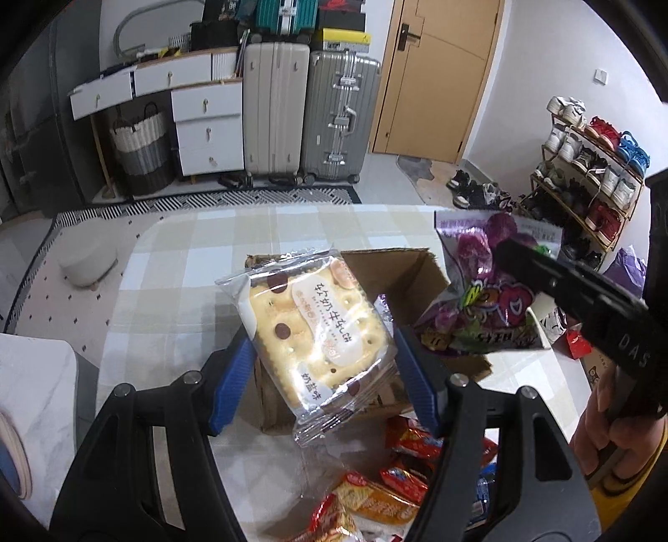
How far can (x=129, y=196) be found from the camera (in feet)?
3.930

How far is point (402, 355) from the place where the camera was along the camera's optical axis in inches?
4.26

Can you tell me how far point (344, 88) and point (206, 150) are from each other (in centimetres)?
82.7

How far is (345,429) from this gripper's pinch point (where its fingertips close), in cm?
18.1

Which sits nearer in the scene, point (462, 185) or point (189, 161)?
point (189, 161)

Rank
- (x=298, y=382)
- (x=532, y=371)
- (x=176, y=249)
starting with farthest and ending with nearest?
(x=176, y=249) → (x=532, y=371) → (x=298, y=382)

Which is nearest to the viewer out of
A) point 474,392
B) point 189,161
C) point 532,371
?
point 474,392

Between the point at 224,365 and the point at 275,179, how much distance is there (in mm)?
1499

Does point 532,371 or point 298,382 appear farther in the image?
point 532,371

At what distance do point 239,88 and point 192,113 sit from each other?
0.911 feet

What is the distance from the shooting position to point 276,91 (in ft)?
3.557

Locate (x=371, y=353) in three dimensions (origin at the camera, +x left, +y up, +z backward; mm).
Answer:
(-19, -43, -113)

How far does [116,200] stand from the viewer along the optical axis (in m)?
1.157

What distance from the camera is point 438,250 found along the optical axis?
1.416 ft

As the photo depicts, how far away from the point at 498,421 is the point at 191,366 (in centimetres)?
30.6

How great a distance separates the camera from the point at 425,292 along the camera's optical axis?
0.942ft

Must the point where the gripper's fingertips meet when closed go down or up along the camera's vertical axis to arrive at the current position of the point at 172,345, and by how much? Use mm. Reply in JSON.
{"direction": "down", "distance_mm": 73}

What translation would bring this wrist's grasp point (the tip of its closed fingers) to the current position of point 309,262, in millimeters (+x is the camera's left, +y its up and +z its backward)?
(10, 34, -1)

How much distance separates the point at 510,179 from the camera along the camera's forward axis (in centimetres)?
174.6

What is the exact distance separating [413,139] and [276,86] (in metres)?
1.419

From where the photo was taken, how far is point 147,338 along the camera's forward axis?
263mm

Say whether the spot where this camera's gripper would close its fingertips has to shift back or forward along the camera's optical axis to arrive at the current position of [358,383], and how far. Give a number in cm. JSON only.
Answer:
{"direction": "back", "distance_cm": 2.4}

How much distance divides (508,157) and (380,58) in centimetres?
137.4

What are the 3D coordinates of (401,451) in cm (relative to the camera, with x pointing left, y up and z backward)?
(-7.2, -19.3, -19.7)

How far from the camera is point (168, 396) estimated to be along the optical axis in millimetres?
62

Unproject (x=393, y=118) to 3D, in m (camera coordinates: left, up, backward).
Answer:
(-0.527, 1.182, -1.843)

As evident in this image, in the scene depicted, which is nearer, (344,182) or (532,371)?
(532,371)
